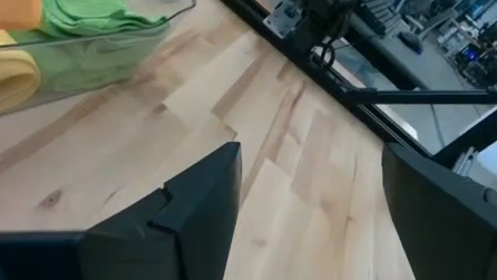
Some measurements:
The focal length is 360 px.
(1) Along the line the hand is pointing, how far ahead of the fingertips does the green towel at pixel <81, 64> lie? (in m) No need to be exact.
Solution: 0.17 m
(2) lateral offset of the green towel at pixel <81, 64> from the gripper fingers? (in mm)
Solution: 164 mm left
